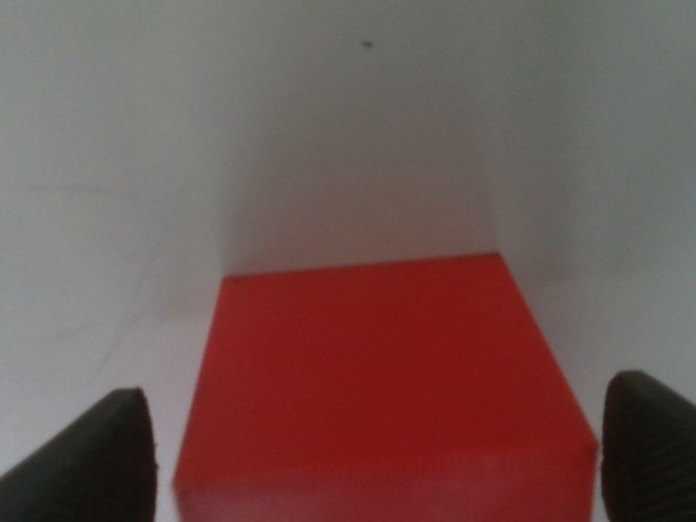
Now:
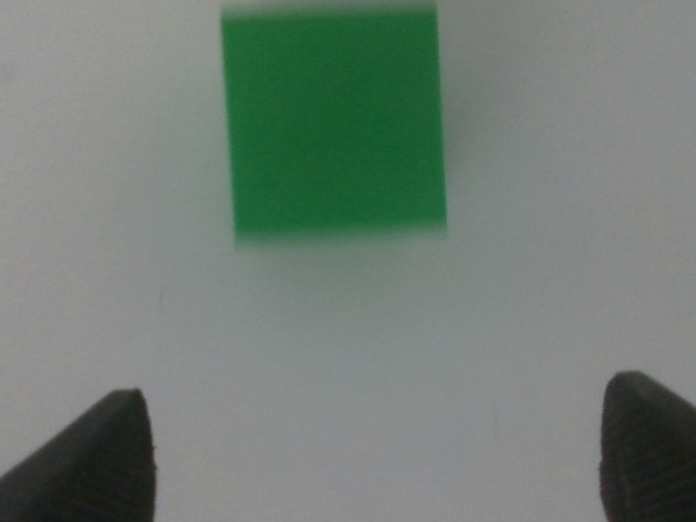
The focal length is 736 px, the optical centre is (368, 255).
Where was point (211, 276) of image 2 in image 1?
out of view
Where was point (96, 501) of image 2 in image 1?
on the gripper
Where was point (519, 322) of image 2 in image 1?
out of view
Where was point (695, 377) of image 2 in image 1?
out of view
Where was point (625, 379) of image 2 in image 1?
on the gripper
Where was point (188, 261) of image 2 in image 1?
out of view
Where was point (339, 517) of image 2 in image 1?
out of view
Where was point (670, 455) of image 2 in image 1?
on the gripper
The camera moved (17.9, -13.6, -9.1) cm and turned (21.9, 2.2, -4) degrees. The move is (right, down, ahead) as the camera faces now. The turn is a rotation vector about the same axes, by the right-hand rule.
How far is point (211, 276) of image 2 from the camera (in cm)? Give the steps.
Match in image 1: out of view, so can't triangulate
Depth ≈ 22.0 cm
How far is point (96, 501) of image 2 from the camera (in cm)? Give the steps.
Match in image 1: it moves with the camera, so can't triangulate
Depth ≈ 9.6 cm
